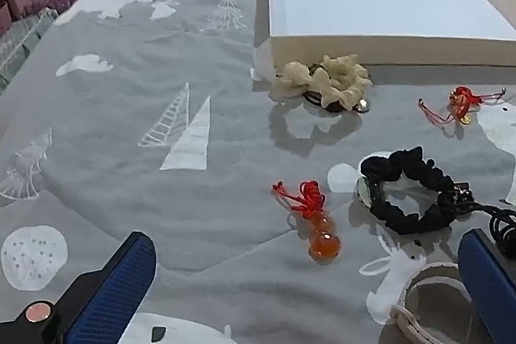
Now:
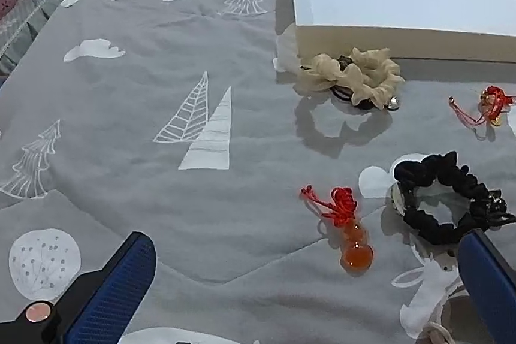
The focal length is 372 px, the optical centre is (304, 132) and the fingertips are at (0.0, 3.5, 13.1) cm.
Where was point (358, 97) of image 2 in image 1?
[327, 100]
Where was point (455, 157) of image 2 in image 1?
[421, 153]
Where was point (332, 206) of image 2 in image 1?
[300, 199]
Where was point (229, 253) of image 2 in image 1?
[204, 245]
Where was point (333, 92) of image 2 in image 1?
[305, 98]
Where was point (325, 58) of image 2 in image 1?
[295, 65]
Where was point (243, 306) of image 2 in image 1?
[215, 293]
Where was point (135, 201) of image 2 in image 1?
[120, 200]
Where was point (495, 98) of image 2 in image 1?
[463, 97]
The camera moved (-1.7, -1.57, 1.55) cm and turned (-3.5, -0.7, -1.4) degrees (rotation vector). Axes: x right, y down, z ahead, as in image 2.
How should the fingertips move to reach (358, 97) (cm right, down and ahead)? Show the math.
Match in image 1: (327, 100)
Lens distortion: small
With the camera's turn undone = (327, 100) rotated by (3.5, 0.7, 1.4) degrees = (333, 78)
Parallax in x = 333 - 358 = -25 px
Pixels from centre = 333 - 304 = 29 px
Depth = (focal length · move right - pixels from centre · move ahead) / parallax = (372 · (-1.7) - 29 · 1.55) / (-25) = (-632.4 - 44.95) / (-25) = -677.35 / (-25) = 27.1 cm
Right of the camera = (x - centre x) · depth / focal length = (358 - 304) · 27.1 / 372 = 3.9 cm
Down from the camera = (y - centre y) · depth / focal length = (97 - 132) · 27.1 / 372 = -2.5 cm
From the fingertips = (right, down, depth) - fingertips = (3.9, -2.5, 27.1) - (0.0, 3.5, 13.1) = (3.9, -6.0, 14.0) cm
If I closed now, would that point be between the fingertips? no
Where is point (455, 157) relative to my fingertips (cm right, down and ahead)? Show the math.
Match in image 1: (421, 153)
Lens distortion: too large to triangulate
Estimated depth ≈ 23.4 cm
Right of the camera ≈ 10.2 cm
Down from the camera ≈ 1.7 cm
From the fingertips = (right, down, depth) - fingertips = (10.2, 1.7, 23.4) - (0.0, 3.5, 13.1) = (10.2, -1.8, 10.3) cm
If I closed now, would that point be between the fingertips? no
